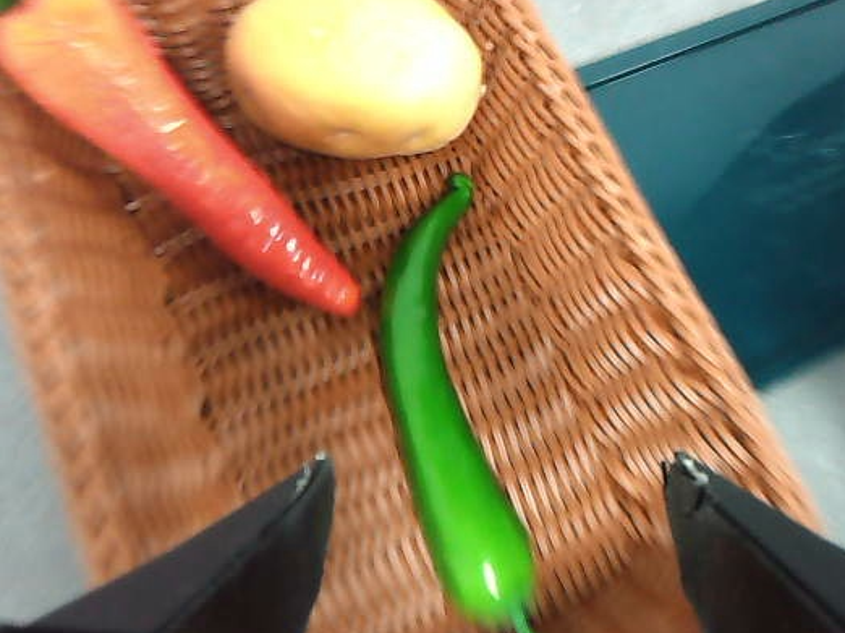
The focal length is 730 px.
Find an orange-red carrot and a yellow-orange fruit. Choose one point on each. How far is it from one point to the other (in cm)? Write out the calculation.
Orange-red carrot: pixel (169, 136), depth: about 23.4 cm
Yellow-orange fruit: pixel (356, 63), depth: about 24.7 cm
Offset across the image: about 6.3 cm
Depth offset = 24.7 - 23.4 = 1.3 cm
Straight-line distance = sqrt(offset across the image^2 + depth offset^2) = sqrt(6.3^2 + 1.3^2) = 6.4 cm
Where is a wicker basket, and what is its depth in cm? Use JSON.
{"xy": [620, 314], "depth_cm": 25.8}
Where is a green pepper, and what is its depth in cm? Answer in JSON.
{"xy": [444, 446], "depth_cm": 23.7}
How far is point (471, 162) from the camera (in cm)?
30.2
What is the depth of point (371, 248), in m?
0.285
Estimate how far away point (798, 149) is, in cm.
33.8
